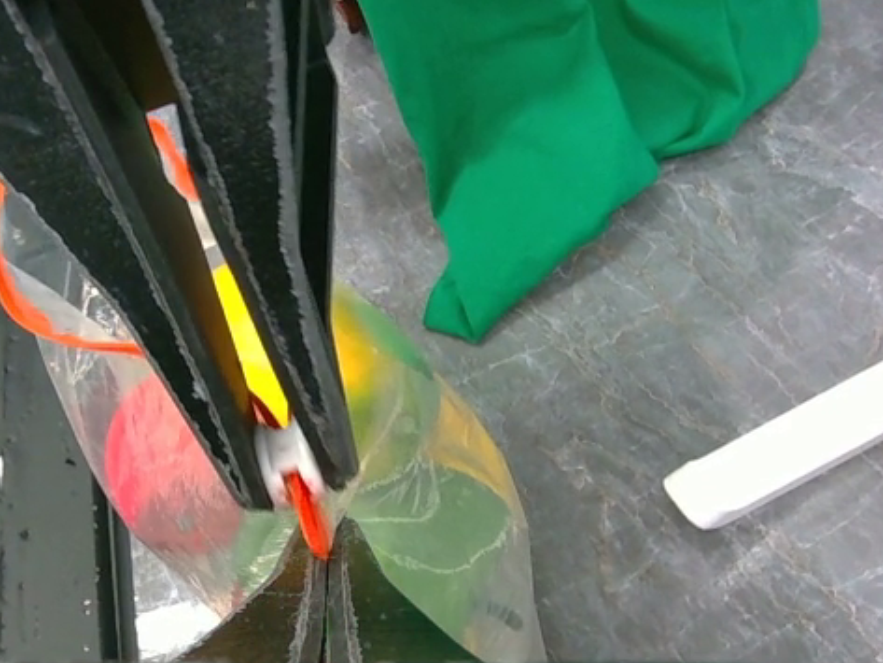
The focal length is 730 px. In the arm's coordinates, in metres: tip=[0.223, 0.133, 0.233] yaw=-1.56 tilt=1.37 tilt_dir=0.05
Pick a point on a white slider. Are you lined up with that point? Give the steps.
White slider: pixel (723, 486)
Going straight down, the gripper lands at: (330, 544)
Error right in the picture: about 0.142 m
Error up in the picture: about 0.086 m
Picture right, in the arm's axes = (cos(yaw), sin(yaw)) = (cos(-1.56), sin(-1.56)) = (0.011, -1.000)
Picture up, in the arm's axes = (-sin(yaw), cos(yaw)) = (1.000, 0.011)
Move = error right * picture right + error up * picture up = 0.142 * (0.011, -1.000) + 0.086 * (1.000, 0.011) = (0.088, -0.141) m
New position = tip + move = (0.223, 0.133) + (0.088, -0.141) = (0.311, -0.008) m
Distance to move = sqrt(0.088^2 + (-0.141)^2) = 0.166 m
Lined up (within 0.02 m)? 0.166 >= 0.02, so no
